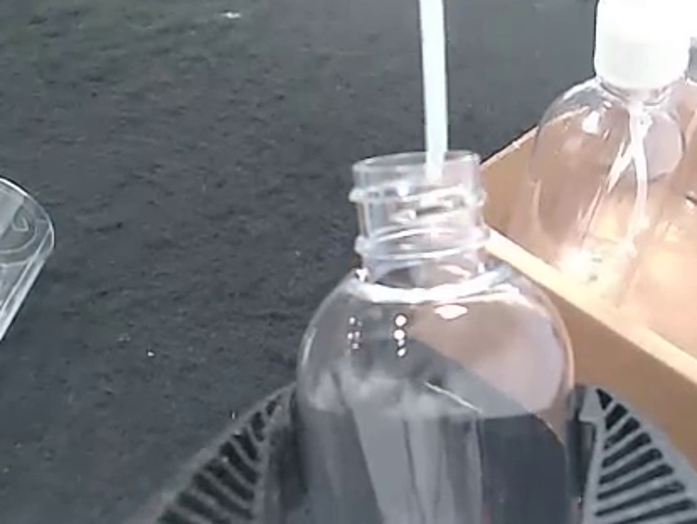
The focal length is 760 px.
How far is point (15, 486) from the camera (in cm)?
20.7
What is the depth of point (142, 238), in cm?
27.3
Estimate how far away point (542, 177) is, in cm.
22.5
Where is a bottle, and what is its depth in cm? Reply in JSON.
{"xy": [436, 369], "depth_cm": 10.5}
